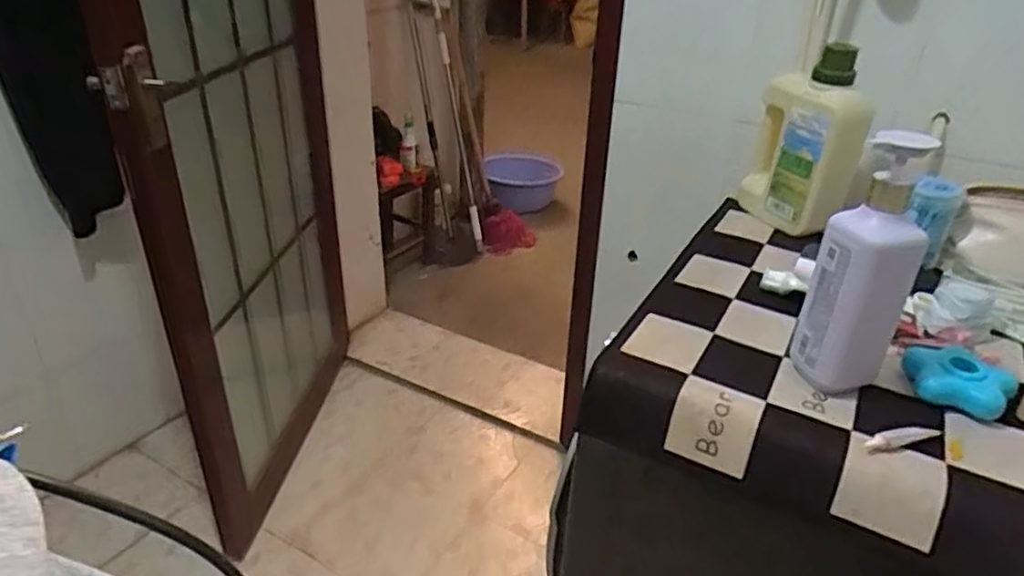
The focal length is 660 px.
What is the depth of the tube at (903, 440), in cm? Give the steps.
Endpoints: (864, 447), (938, 430)
True size ≈ 7.2 cm
Apparent size = √((938 - 864)² + (447 - 430)²) = 76 px
Depth = focal length · true size / apparent size = 660 · 7.2 / 76 = 62.5 cm
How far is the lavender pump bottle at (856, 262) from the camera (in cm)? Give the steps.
Endpoints: (918, 132), (820, 392)
True size ≈ 27.0 cm
Apparent size = √((918 - 820)² + (392 - 132)²) = 278 px
Depth = focal length · true size / apparent size = 660 · 27.0 / 278 = 64.1 cm
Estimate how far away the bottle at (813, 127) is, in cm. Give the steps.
Endpoints: (844, 42), (789, 235)
True size ≈ 30.6 cm
Apparent size = √((844 - 789)² + (235 - 42)²) = 201 px
Depth = focal length · true size / apparent size = 660 · 30.6 / 201 = 100.5 cm
